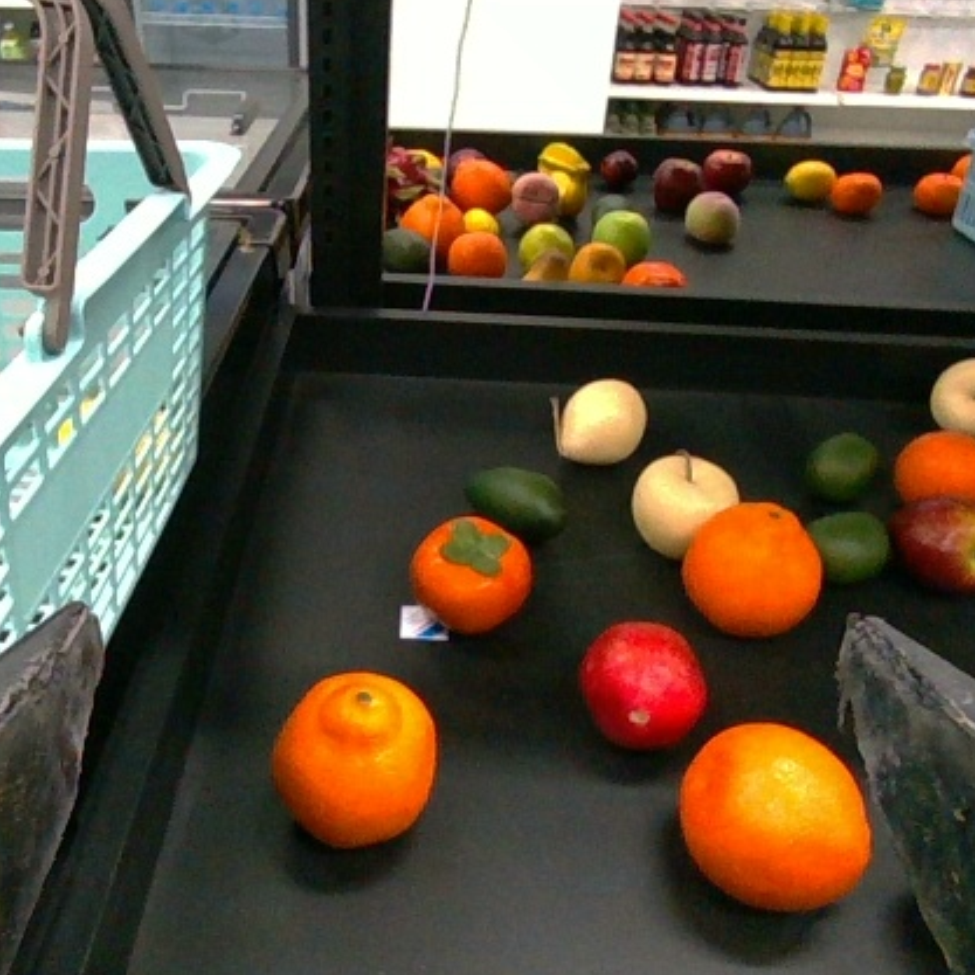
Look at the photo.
How far laterally do the gripper fingers have to travel to be aligned with the basket handle at pixel <85, 17>?
A) left by 103mm B) right by 103mm
A)
How far away along the pointing direction is the basket handle at pixel <85, 17> from the gripper fingertips?
A) 374mm B) 241mm
B)
